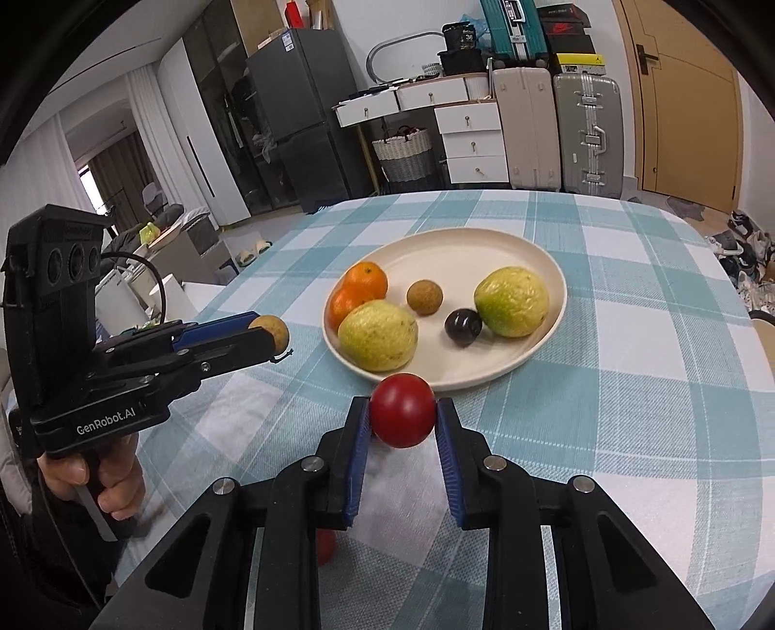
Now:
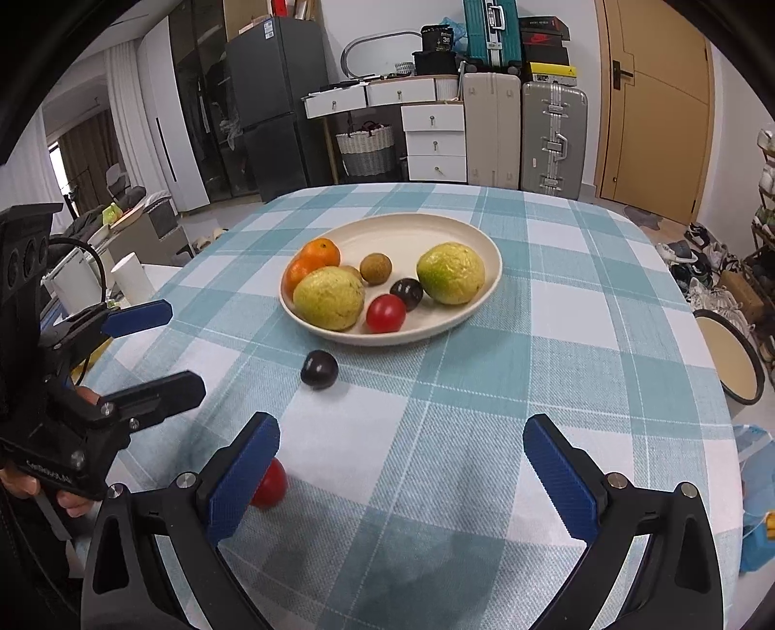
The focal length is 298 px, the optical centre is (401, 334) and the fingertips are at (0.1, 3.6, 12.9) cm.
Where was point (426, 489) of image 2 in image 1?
[484, 550]
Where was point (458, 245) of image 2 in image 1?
[519, 270]
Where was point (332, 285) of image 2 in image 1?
[381, 324]
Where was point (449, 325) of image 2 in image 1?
[514, 366]
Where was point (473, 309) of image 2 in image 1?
[540, 345]
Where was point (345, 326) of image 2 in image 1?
[396, 367]
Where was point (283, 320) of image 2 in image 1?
[328, 355]
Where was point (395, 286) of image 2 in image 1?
[450, 319]
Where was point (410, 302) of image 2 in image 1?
[468, 336]
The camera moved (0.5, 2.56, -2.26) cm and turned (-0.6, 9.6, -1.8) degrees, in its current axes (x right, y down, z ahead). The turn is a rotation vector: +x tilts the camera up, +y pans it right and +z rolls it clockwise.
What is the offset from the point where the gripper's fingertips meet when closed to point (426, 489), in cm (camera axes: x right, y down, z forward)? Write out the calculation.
Match in image 1: (484, 550)
Lens distortion: too large to triangulate
Estimated depth ≈ 14.7 cm
Right of the camera ≈ 1.3 cm
Down from the camera ≈ 8.4 cm
From the fingertips = (right, down, depth) − fingertips = (1.3, 8.4, 14.7) − (0.1, 3.6, 12.9) = (1.2, 4.8, 1.8) cm
Between the fingers? no
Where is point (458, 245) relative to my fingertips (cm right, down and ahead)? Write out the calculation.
Match in image 1: (519, 270)
Lens distortion: small
Without the rotation = (519, 270) rotated by (0.6, -9.6, 1.8) degrees = (466, 273)
Shift in y = 273 − 245 = 28 px
Pixels from centre = 273 − 334 = -61 px
Depth = (focal length × move down − pixels from centre × move ahead) / shift = (298 × 2.56 − (-61) × (-2.26)) / 28 = (762.88 − 137.86) / 28 = 625.02 / 28 = 22.3 cm
Right of the camera ≈ 4.4 cm
Down from the camera ≈ -7.0 cm
From the fingertips = (right, down, depth) − fingertips = (4.4, -7.0, 22.3) − (0.1, 3.6, 12.9) = (4.3, -10.6, 9.4) cm
Between the fingers? no
